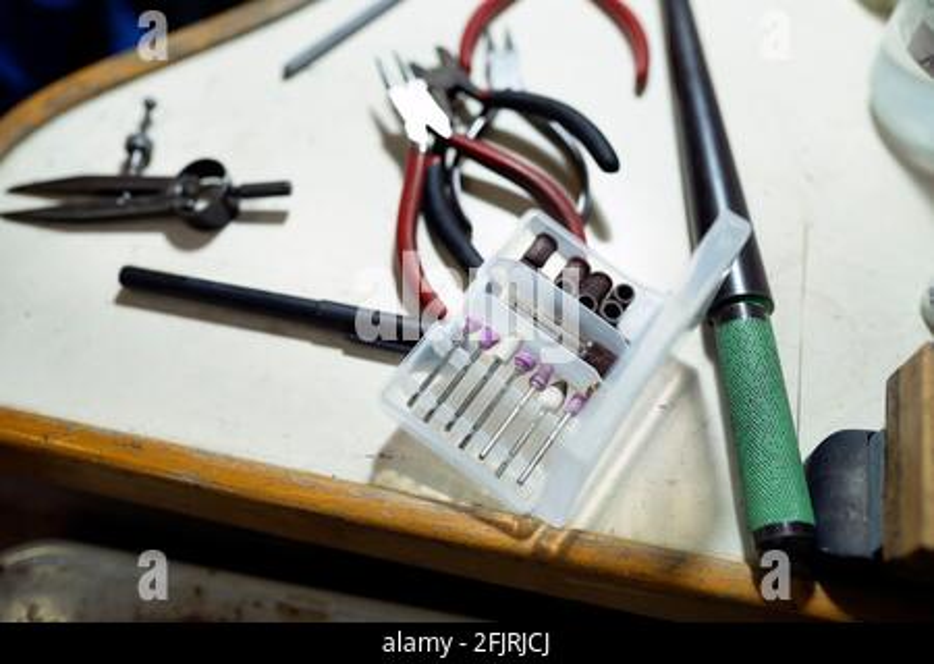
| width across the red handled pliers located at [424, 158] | 5 cm |
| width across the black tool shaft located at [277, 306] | 1 cm |
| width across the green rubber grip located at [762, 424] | 2 cm |
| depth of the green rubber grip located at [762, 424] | 51 cm |
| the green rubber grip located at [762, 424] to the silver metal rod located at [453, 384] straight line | 12 cm |
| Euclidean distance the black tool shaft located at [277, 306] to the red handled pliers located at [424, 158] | 9 cm |
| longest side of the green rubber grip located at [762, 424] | 8 cm |
